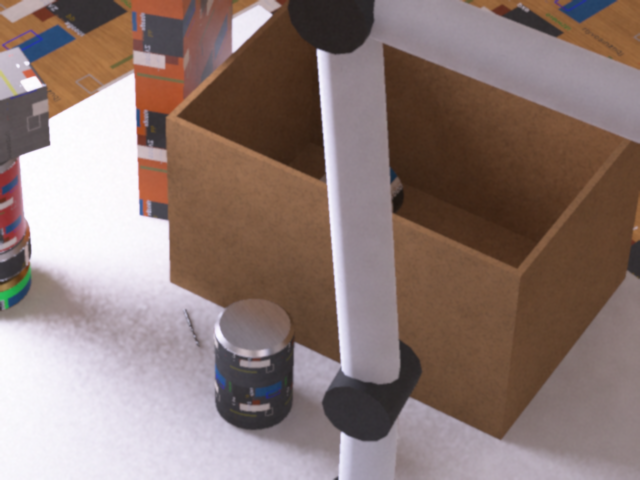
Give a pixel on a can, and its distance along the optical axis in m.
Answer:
(254, 364), 2.211 m

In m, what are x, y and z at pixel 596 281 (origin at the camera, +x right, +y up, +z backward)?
(0.269, -0.040, -2.349)

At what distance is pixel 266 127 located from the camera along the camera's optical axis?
2455mm

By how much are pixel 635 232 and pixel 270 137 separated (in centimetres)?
125.2

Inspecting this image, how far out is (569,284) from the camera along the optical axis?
227.1cm

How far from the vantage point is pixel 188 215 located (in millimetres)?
2335

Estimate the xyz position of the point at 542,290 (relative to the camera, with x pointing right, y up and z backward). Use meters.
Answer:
(0.203, -0.046, -2.202)

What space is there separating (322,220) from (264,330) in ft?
0.377

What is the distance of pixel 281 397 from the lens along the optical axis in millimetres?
2258

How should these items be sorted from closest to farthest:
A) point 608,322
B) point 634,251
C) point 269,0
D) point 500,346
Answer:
point 500,346 < point 608,322 < point 634,251 < point 269,0

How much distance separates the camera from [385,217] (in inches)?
75.52

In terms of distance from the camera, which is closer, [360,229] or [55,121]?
[360,229]

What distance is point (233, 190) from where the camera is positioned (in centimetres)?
227.4

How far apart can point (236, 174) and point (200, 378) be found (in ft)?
0.689

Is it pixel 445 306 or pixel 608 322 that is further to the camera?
pixel 608 322

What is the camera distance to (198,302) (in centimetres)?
239.9

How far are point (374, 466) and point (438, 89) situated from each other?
18.59 inches

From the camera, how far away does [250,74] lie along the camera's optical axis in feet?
7.781
